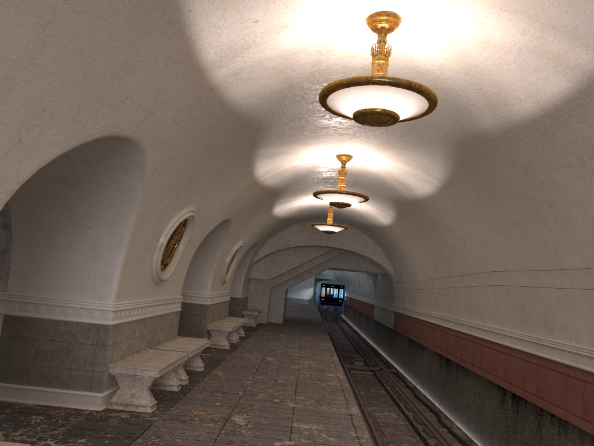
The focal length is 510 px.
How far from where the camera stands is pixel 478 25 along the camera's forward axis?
4286mm

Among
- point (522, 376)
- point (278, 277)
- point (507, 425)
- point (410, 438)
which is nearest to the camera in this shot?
point (522, 376)

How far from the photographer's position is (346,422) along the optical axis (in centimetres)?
643

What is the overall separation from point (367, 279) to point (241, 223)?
16.1 m

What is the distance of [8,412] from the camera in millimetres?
5551

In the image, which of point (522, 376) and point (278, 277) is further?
point (278, 277)

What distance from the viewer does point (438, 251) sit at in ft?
38.5

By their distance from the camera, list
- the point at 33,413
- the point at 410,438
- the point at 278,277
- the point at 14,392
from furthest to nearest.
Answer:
the point at 278,277, the point at 410,438, the point at 14,392, the point at 33,413

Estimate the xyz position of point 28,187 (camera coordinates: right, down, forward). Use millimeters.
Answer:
(-3056, -406, 5860)

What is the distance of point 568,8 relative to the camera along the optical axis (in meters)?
3.65

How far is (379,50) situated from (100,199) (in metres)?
3.51

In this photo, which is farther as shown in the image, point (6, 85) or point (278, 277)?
point (278, 277)

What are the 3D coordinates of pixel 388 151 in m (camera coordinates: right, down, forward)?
(1.51, -1.17, 8.50)

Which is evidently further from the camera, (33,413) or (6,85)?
(33,413)

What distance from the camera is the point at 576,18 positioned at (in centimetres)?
369

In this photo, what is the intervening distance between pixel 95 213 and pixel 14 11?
139 inches

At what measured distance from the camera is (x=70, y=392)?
594 centimetres

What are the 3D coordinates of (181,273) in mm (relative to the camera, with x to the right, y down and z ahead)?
(-2030, 895, 9069)

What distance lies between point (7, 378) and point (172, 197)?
113 inches

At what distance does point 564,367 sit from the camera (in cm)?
651

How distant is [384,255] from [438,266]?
638 cm

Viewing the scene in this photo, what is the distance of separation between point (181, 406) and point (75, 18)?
488 centimetres

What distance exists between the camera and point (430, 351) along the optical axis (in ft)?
45.1
